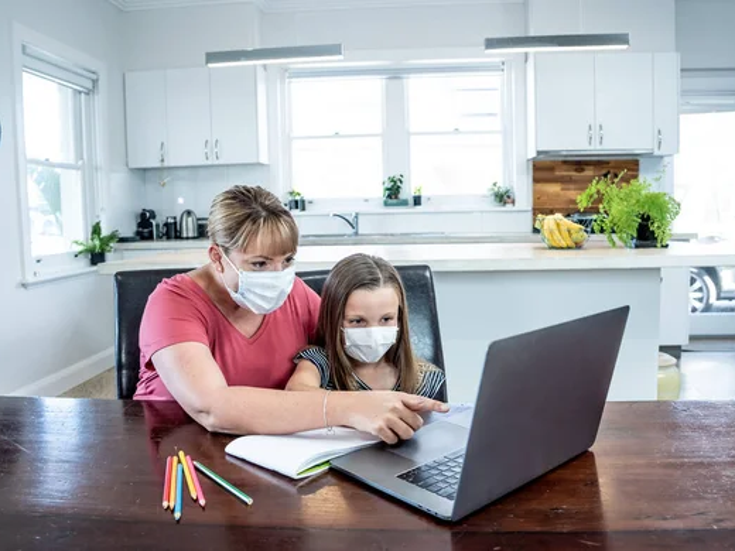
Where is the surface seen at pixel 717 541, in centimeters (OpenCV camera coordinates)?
(38, 29, 79)

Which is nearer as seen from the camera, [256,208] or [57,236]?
[256,208]

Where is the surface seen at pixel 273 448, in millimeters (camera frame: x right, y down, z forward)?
(-138, 254, 1065)

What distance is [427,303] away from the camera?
174cm

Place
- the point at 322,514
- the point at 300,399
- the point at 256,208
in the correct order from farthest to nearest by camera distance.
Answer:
the point at 256,208 > the point at 300,399 > the point at 322,514

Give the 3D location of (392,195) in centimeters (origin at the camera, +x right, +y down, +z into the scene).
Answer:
(19, -60, 549)

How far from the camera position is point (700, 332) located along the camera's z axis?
18.6ft

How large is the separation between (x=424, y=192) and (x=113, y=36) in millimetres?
2540

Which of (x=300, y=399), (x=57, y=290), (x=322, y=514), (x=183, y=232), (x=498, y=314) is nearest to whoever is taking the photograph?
(x=322, y=514)

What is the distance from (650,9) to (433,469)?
15.9 ft

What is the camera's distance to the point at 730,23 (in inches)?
209

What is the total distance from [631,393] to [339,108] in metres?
3.46

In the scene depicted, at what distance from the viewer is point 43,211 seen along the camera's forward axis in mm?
4438

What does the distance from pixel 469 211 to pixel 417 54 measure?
121 centimetres

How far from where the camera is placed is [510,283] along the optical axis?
2.86 m

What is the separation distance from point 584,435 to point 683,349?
4.66 m

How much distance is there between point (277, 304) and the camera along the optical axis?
1455 millimetres

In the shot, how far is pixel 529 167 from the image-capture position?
536 cm

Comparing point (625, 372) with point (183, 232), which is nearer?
point (625, 372)

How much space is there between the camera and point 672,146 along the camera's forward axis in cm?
501

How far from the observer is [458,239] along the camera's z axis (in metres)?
4.92

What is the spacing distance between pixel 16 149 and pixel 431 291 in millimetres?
3122

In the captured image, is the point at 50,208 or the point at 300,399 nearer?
the point at 300,399
